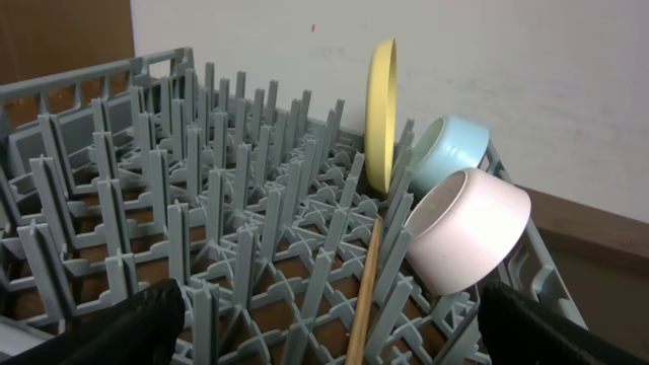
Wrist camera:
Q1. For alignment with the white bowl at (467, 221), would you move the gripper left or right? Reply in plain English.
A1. Hmm, right.

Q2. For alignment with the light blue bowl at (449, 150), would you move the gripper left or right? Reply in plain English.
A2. Hmm, right.

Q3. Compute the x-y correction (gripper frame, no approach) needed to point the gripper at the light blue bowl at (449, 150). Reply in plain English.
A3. The in-plane displacement from the gripper axis to the light blue bowl at (449, 150) amounts to 13.5cm to the right and 5.5cm down.

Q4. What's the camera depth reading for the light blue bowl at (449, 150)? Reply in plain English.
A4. The camera is 36.3cm from the light blue bowl at (449, 150).

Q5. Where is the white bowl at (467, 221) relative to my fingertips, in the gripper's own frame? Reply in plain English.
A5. In the gripper's frame, the offset from the fingertips to the white bowl at (467, 221) is 10.5cm to the right, 6.1cm down and 13.7cm forward.

